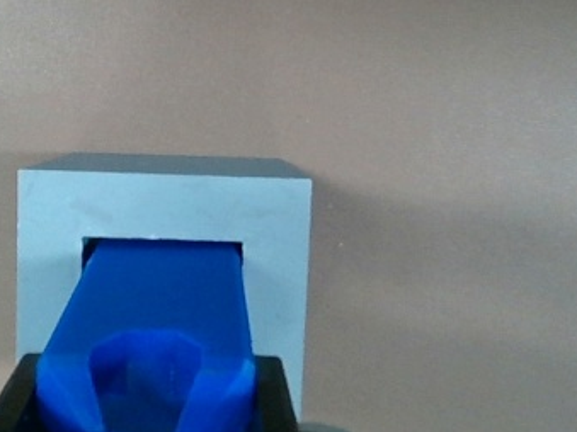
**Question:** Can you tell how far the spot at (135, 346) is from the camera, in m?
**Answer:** Approx. 0.149 m.

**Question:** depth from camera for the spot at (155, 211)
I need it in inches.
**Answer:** Approx. 7.8 in.

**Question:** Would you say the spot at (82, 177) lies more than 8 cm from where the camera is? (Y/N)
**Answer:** Y.

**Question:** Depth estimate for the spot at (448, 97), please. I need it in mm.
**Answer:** Approx. 286 mm.

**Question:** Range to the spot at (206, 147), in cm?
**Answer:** Approx. 27.5 cm.

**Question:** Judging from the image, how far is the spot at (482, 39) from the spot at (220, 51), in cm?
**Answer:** Approx. 11.1 cm.

